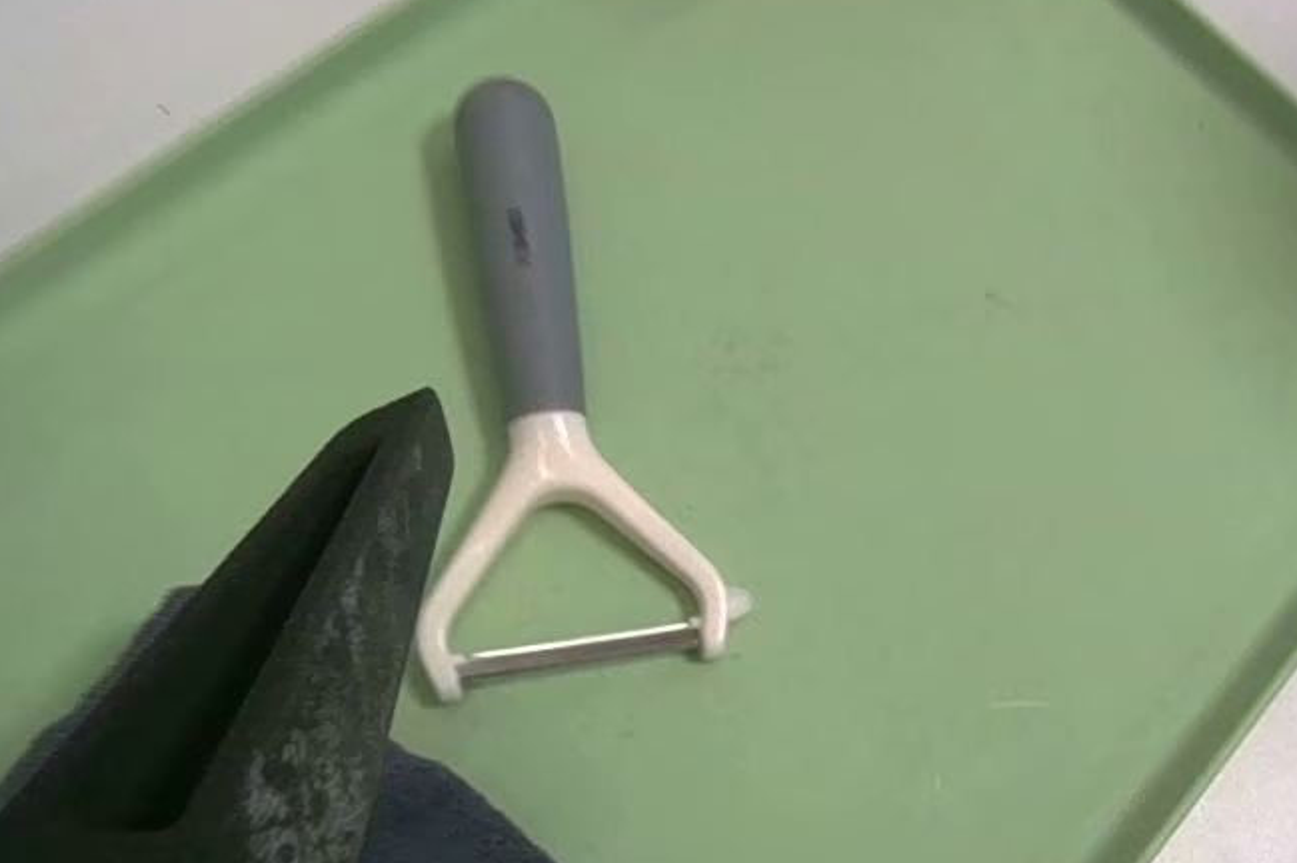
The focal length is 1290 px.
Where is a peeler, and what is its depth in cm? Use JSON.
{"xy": [554, 472], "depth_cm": 28.2}
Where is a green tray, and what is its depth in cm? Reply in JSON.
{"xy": [1034, 322], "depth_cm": 33.5}
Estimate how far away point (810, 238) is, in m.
0.330
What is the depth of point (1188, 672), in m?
0.310
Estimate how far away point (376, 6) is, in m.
0.331
